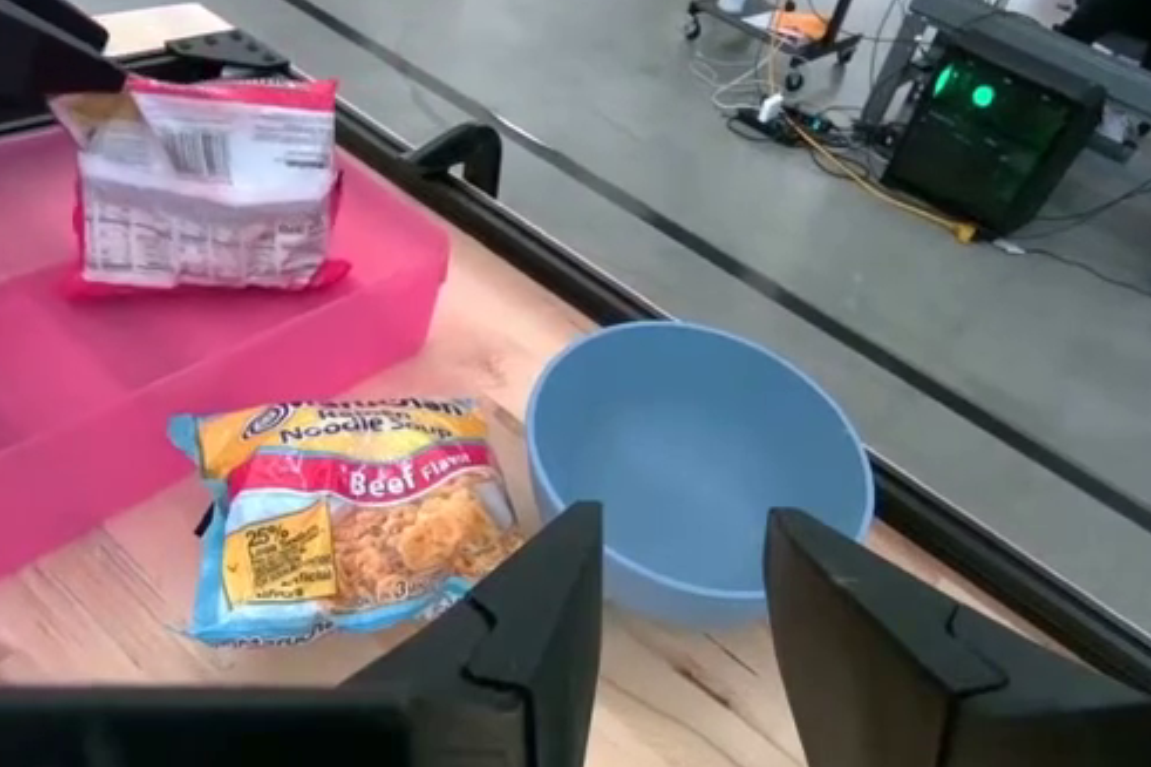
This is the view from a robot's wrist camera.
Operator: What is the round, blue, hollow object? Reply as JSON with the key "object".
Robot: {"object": "bowl"}
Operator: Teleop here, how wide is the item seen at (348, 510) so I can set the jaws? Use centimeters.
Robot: 11.3 cm
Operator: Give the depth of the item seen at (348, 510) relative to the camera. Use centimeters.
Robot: 28.7 cm
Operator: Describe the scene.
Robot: A dark two-fingered gripper reaches over a light wooden table holding a blue bowl, a packet of noodle soup and a pink tray. Another packet stands in the tray, showing a barcode and printed panels. Beyond the table is a grey floor with cables, a wheeled cart and a dark computer case with green lights.
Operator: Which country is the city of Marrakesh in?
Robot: Morocco
